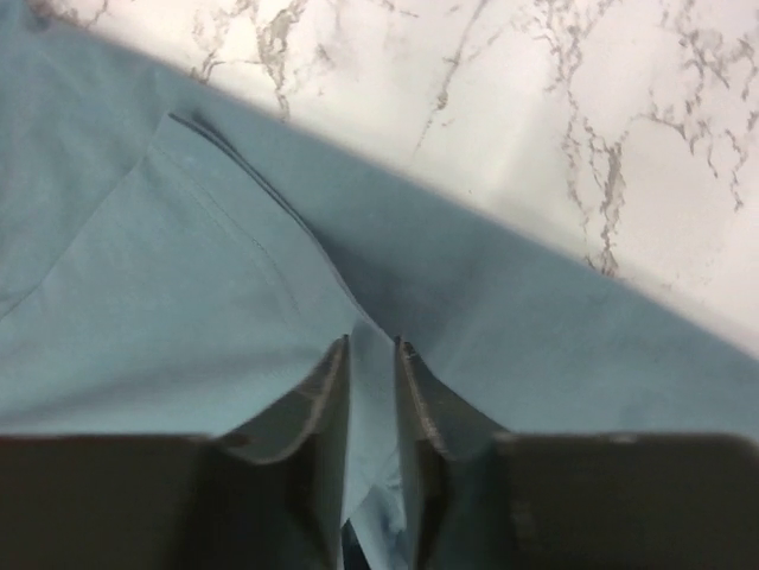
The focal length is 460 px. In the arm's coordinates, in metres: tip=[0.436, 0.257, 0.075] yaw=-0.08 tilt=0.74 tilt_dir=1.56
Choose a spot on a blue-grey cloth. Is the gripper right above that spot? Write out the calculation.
Blue-grey cloth: pixel (142, 285)
Spot straight below the gripper: (378, 325)
Error right in the picture ≈ -0.107 m
Error up in the picture ≈ 0.015 m
Picture right, in the arm's axes = (cos(yaw), sin(yaw)) = (cos(-0.08), sin(-0.08)) = (0.997, -0.080)
Picture up, in the arm's axes = (-sin(yaw), cos(yaw)) = (0.080, 0.997)
Move = error right × picture right + error up × picture up = -0.107 × (0.997, -0.080) + 0.015 × (0.080, 0.997) = (-0.105, 0.024) m
Target = tip + move = (0.436, 0.257) + (-0.105, 0.024) = (0.331, 0.281) m
Length of the move = √((-0.105)² + 0.024²) = 0.108 m
Lined up (within 0.02 m)? 0.108 ≥ 0.02, so no
